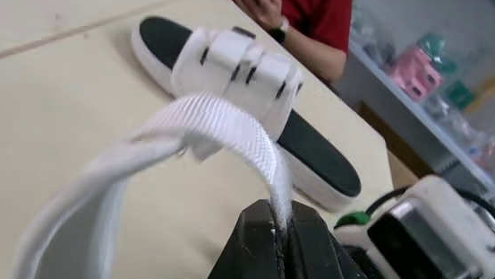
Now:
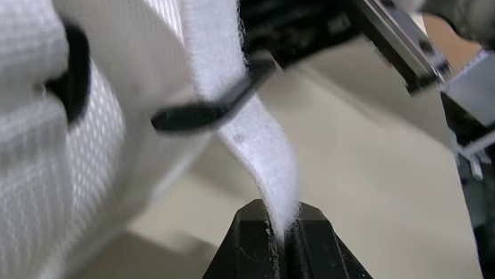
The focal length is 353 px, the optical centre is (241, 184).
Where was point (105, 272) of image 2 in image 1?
out of view
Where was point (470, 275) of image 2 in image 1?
out of view
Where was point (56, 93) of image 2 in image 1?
out of view
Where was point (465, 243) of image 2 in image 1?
out of view
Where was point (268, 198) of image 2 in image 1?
moved
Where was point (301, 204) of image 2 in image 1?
on the gripper
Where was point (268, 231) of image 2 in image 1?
on the gripper
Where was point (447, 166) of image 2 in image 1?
out of view
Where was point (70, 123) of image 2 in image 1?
out of view
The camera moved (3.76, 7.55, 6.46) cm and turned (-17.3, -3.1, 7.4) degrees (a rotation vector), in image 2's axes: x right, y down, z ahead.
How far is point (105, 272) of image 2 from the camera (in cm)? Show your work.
Same point in image 1: out of view, so can't triangulate
Depth by eye: about 9.4 cm
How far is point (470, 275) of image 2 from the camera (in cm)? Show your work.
Same point in image 1: out of view, so can't triangulate
Depth by eye: about 17.8 cm
